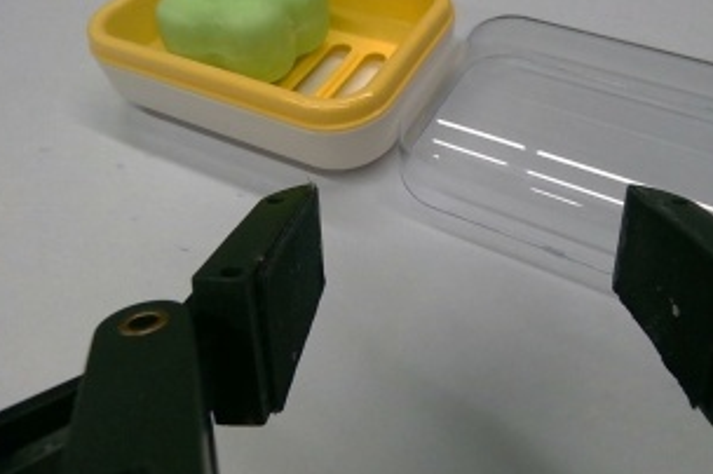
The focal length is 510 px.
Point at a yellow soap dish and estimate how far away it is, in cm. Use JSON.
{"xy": [284, 113], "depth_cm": 16.8}
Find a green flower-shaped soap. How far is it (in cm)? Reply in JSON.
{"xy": [247, 10], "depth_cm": 18.3}
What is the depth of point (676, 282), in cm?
8.1
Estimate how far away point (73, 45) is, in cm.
24.8
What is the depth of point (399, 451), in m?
0.133
